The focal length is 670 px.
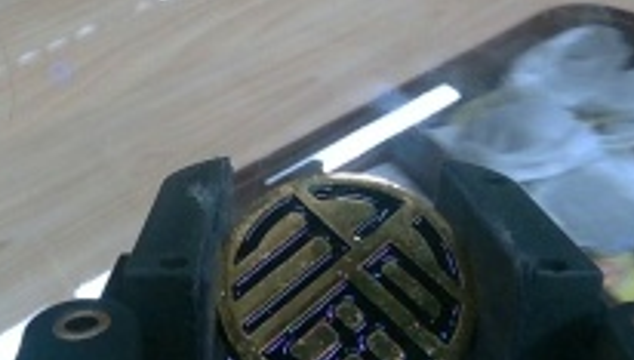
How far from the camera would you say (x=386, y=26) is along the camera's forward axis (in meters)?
0.40

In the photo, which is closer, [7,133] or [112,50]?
[7,133]

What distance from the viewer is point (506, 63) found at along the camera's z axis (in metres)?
0.30

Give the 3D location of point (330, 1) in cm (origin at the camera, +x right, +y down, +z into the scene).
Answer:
(0.8, -10.8, 40.7)

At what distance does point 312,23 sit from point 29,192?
0.19 meters

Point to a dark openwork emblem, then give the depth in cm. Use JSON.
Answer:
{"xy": [346, 293], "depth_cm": 8.7}

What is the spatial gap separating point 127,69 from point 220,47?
2.07 inches

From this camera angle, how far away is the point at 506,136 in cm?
27.3

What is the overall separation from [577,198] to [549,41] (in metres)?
0.09

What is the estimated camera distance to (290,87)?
35.7cm

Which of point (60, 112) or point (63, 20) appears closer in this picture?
point (60, 112)

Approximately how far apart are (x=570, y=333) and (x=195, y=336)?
42 mm

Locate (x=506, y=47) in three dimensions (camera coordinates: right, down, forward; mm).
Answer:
(82, -58, 301)

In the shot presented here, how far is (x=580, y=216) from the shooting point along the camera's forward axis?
249mm

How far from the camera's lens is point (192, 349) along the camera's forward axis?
7.4 cm

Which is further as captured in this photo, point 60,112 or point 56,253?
point 60,112

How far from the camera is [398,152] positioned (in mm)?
288

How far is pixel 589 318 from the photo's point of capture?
3.02 inches
